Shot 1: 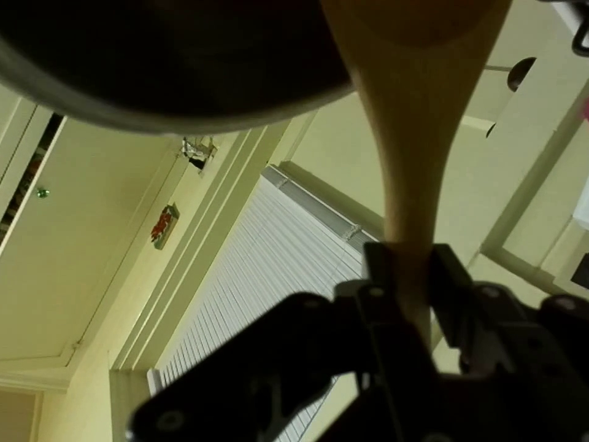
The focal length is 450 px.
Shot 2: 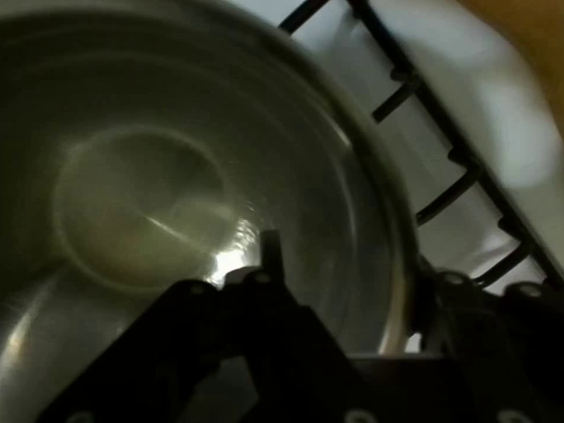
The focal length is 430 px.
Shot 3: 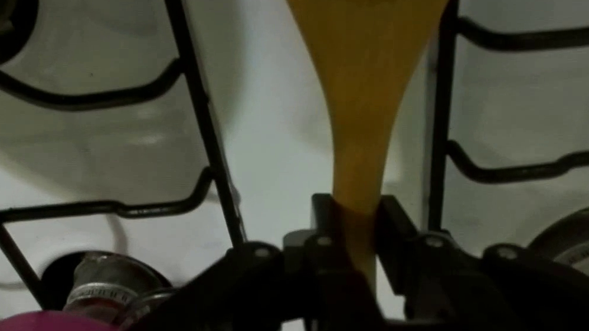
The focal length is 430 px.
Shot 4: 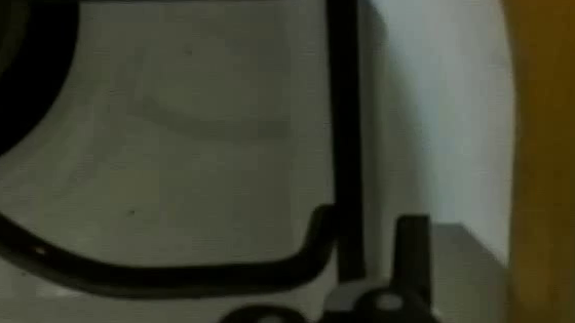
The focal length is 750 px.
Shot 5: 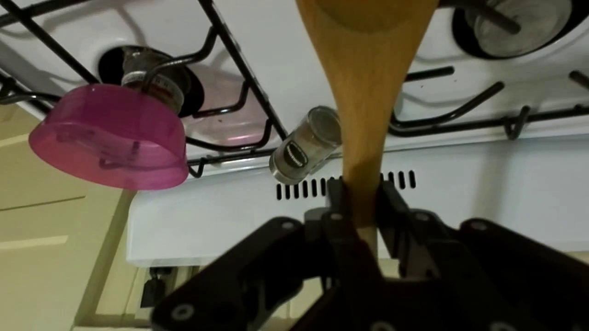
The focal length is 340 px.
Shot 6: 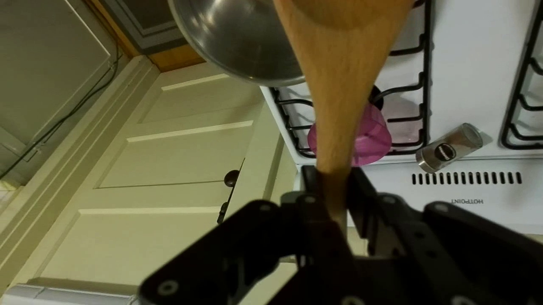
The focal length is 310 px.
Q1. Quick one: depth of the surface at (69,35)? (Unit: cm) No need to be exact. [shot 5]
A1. 29 centimetres.

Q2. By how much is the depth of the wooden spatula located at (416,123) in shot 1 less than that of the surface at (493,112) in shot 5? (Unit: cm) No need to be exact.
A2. 20 centimetres.

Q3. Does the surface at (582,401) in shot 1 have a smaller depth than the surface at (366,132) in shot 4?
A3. Yes.

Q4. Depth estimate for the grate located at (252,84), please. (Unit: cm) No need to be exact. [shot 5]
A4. 30 centimetres.

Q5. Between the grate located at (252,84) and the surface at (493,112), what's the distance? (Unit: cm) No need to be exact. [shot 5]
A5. 23 centimetres.

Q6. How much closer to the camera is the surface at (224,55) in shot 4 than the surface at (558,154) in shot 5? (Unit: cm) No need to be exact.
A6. 15 centimetres.

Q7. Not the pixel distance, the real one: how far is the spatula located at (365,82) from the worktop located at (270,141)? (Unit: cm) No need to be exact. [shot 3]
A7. 9 centimetres.

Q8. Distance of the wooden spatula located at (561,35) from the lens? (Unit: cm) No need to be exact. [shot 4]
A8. 15 centimetres.

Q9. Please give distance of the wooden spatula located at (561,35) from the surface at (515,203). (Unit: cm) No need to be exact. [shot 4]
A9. 4 centimetres.

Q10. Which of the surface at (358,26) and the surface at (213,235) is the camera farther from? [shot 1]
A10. The surface at (213,235).

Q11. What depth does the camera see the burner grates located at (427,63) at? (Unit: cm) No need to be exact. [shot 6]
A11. 41 centimetres.

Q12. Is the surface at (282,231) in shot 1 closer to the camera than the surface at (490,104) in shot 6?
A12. No.

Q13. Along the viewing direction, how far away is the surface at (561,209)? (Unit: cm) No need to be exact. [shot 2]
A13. 27 centimetres.

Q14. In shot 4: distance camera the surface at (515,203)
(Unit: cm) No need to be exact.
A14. 17 centimetres.

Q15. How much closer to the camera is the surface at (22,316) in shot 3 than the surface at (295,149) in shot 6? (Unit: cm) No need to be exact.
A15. 36 centimetres.

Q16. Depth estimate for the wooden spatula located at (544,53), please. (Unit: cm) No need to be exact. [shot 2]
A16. 23 centimetres.

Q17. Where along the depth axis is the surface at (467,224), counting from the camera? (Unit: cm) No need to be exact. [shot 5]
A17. 12 centimetres.

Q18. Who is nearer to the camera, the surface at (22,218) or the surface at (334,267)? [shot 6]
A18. The surface at (334,267).

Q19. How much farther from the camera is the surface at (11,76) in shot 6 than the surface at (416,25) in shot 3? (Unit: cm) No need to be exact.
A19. 111 centimetres.

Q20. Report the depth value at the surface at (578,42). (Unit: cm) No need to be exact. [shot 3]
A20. 16 centimetres.

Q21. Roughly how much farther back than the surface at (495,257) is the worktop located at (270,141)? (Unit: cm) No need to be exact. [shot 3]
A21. 9 centimetres.

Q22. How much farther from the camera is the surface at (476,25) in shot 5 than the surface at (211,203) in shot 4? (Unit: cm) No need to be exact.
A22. 5 centimetres.

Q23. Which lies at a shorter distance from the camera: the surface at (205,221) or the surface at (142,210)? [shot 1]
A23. The surface at (205,221).

